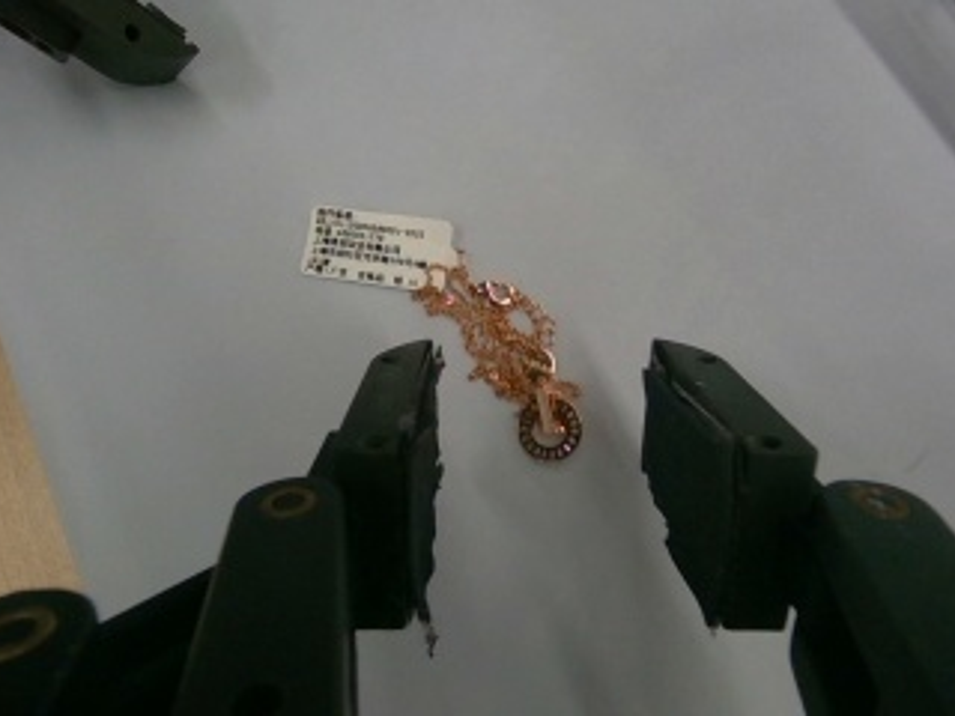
### Width of the white printed tag please. Answer in centimeters. Leave out the unit.
1.5

### What would the white printed tag measure tip to tip (centimeters)? Leave out the unit.
3.2

